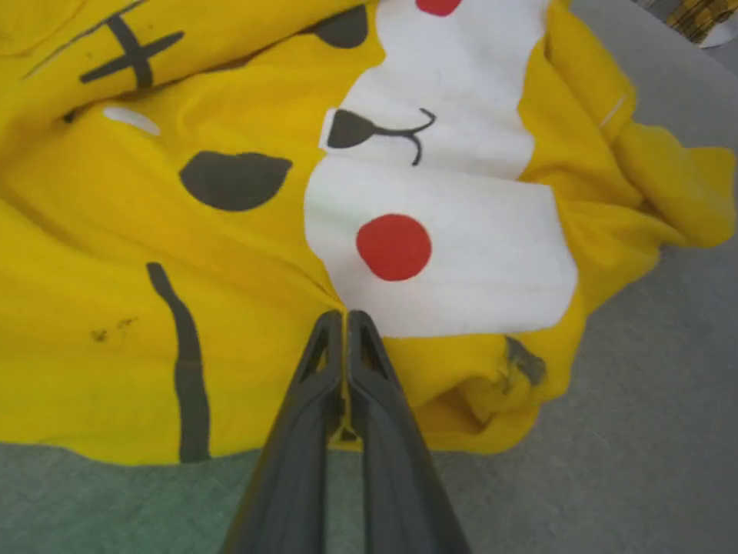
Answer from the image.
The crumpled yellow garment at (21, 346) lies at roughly 0.10 m from the camera.
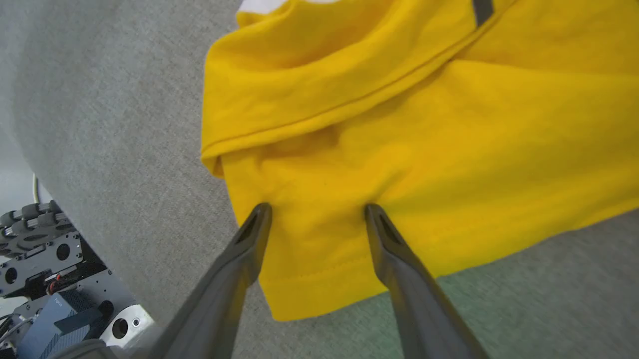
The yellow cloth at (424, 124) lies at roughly 0.10 m from the camera.
